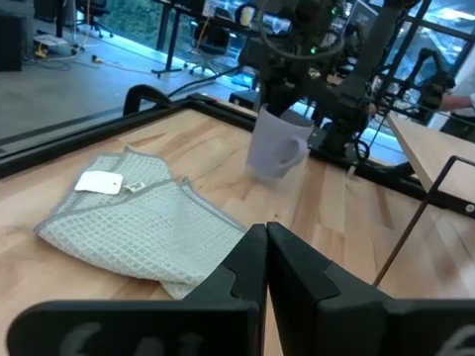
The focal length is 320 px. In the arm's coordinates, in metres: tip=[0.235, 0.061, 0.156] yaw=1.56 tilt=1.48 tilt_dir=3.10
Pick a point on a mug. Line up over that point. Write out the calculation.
Mug: pixel (278, 146)
Spot straight below the gripper: below the picture
Error right in the picture ≈ 0.086 m
Error up in the picture ≈ 0.382 m
Picture right, in the arm's axes = (cos(yaw), sin(yaw)) = (cos(1.56), sin(1.56)) = (0.011, 1.000)
Picture up, in the arm's axes = (-sin(yaw), cos(yaw)) = (-1.000, 0.011)
Move = error right · picture right + error up · picture up = 0.086 · (0.011, 1.000) + 0.382 · (-1.000, 0.011) = (-0.381, 0.090) m
Target = tip + move = (0.235, 0.061) + (-0.381, 0.090) = (-0.146, 0.151) m
Distance to move = √((-0.381)² + 0.090²) = 0.391 m
Already lined up (within 0.02 m)? 0.391 ≥ 0.02, so no
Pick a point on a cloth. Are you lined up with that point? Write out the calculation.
Cloth: pixel (150, 233)
Spot straight below the gripper: below the picture
Error right in the picture ≈ -0.053 m
Error up in the picture ≈ 0.170 m
Picture right, in the arm's axes = (cos(yaw), sin(yaw)) = (cos(1.56), sin(1.56)) = (0.011, 1.000)
Picture up, in the arm's axes = (-sin(yaw), cos(yaw)) = (-1.000, 0.011)
Move = error right · picture right + error up · picture up = -0.053 · (0.011, 1.000) + 0.170 · (-1.000, 0.011) = (-0.171, -0.051) m
Target = tip + move = (0.235, 0.061) + (-0.171, -0.051) = (0.064, 0.010) m
Distance to move = √((-0.171)² + (-0.051)²) = 0.178 m
Lined up (within 0.02 m)? 0.178 ≥ 0.02, so no
